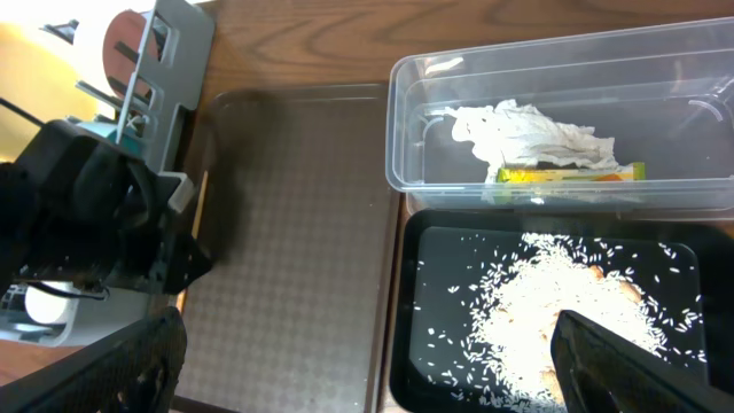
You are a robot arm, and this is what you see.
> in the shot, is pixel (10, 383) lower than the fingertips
Yes.
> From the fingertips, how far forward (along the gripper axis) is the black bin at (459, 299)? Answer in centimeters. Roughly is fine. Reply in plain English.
About 23 cm, forward only.
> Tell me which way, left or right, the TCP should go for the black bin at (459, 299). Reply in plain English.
right
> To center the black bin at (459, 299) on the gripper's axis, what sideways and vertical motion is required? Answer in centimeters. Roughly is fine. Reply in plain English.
Move the gripper 9 cm right and 17 cm down.
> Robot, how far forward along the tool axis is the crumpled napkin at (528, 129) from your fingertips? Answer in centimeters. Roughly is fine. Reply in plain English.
Roughly 30 cm ahead of the tips.
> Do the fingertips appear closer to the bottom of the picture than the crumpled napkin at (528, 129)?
Yes.
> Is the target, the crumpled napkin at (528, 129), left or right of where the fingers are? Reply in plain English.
From what I can see, right.
